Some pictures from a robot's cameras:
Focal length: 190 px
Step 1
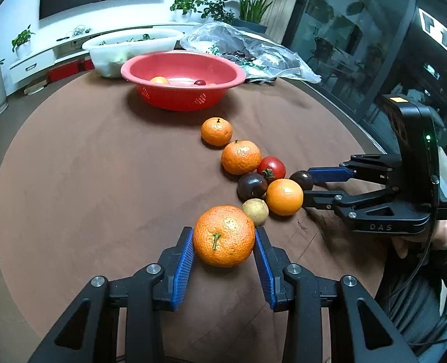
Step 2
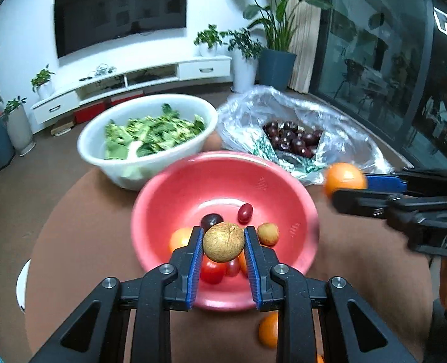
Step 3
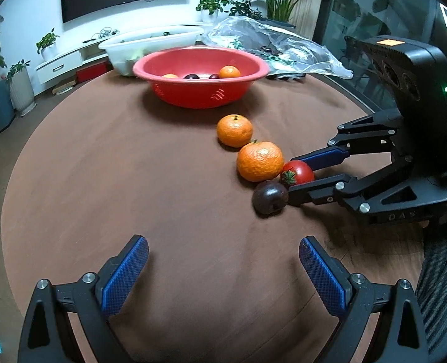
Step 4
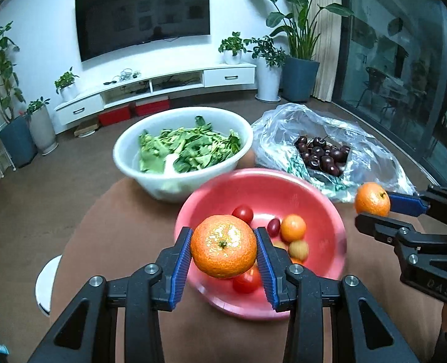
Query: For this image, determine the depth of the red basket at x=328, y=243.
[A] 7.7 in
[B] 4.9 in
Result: [A]
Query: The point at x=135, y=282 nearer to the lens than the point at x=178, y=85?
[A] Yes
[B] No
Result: [A]
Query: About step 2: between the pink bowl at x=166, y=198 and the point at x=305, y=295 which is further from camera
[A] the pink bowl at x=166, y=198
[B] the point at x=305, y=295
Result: [A]
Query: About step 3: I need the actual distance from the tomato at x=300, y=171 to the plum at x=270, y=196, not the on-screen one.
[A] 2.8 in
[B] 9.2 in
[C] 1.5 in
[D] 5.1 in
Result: [C]
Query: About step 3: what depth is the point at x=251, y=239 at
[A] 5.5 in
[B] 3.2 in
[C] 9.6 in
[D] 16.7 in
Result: [A]
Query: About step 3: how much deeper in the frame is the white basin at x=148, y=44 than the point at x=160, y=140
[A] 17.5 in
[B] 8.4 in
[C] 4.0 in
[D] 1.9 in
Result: [D]
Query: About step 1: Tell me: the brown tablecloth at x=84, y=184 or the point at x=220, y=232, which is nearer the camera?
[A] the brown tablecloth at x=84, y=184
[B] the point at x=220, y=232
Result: [B]
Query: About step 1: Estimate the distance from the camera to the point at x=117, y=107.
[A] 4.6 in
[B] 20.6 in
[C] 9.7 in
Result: [C]
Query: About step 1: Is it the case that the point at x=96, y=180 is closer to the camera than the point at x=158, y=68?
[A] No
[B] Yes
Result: [B]
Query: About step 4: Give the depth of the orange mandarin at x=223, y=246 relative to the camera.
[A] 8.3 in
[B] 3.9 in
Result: [B]
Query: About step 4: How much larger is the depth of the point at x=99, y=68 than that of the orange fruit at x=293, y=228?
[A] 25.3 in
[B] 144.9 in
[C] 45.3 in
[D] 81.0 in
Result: [C]
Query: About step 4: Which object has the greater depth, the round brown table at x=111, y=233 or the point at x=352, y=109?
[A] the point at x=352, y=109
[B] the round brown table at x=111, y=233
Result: [A]
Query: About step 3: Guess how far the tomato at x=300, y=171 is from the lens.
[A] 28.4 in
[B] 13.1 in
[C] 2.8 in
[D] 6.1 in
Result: [D]
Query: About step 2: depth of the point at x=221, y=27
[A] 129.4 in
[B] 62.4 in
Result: [B]
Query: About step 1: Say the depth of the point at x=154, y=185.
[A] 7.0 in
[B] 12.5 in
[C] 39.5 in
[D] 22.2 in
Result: [A]
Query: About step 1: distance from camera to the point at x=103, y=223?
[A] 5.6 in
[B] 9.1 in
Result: [A]
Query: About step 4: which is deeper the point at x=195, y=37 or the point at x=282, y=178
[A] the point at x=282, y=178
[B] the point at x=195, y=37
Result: [B]
